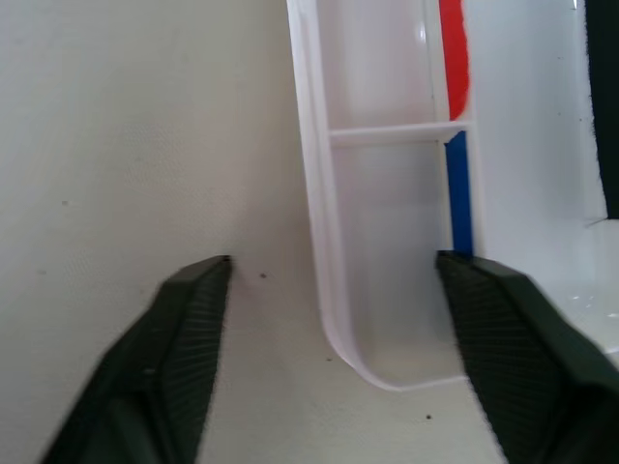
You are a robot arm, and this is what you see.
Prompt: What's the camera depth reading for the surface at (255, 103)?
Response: 4.0 in

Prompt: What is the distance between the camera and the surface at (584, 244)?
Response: 4.6 in

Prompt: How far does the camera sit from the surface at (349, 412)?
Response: 4.2 in

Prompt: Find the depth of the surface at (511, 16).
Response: 4.3 in

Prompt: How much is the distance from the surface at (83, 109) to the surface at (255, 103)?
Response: 1.8 in

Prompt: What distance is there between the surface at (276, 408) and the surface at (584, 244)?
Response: 4.1 in

